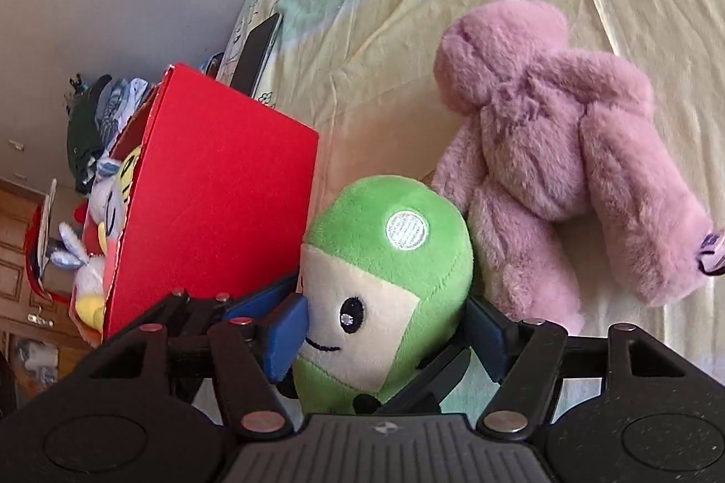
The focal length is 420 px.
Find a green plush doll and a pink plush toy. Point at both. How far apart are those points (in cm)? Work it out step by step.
Green plush doll: at (387, 257), depth ≈ 12.4 cm
Pink plush toy: at (556, 139), depth ≈ 13.6 cm
Gap in the image plane ≈ 7.1 cm
Depth gap = 13.6 - 12.4 = 1.2 cm
Straight-line distance = √(gap in the image plane² + depth gap²) = √(7.1² + 1.2²) = 7.2 cm
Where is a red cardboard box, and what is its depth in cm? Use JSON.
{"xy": [218, 209], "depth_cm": 24.2}
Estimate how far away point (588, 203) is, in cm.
13.7
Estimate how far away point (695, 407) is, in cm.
4.9
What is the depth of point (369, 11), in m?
0.332
